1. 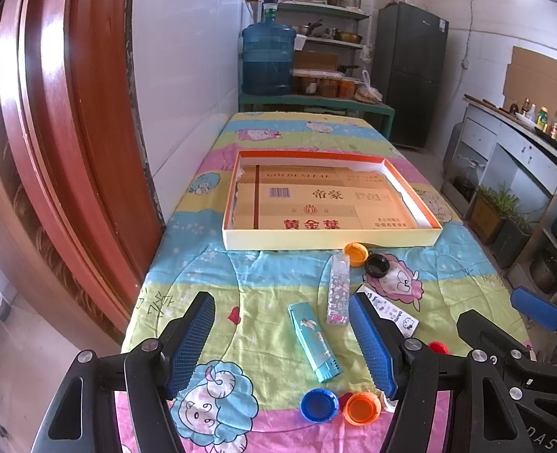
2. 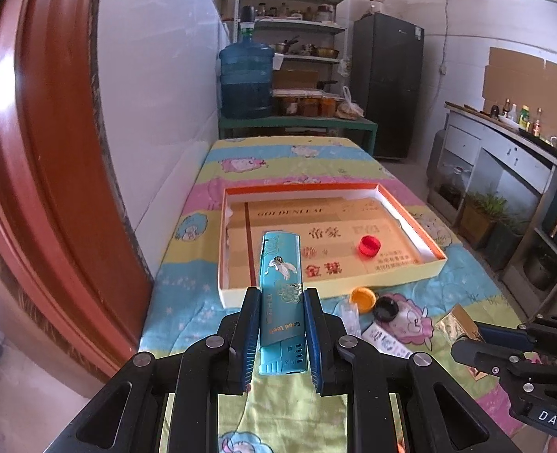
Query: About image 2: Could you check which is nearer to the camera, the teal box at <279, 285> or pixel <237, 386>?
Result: pixel <237, 386>
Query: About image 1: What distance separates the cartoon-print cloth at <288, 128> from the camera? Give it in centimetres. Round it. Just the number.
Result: 68
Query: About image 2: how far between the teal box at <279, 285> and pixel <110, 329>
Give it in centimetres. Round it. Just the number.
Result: 20
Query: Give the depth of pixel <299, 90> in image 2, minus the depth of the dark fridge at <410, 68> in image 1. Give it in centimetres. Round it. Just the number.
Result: -49
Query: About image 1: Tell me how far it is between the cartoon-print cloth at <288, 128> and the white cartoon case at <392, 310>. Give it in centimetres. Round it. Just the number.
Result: 60
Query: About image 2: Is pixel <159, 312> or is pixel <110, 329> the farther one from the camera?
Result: pixel <159, 312>
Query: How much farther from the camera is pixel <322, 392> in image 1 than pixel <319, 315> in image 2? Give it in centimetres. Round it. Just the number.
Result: 6
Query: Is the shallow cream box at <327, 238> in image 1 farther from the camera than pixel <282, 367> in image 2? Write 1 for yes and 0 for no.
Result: 1
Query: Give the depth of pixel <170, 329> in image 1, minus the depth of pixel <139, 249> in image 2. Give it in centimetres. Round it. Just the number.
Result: -17
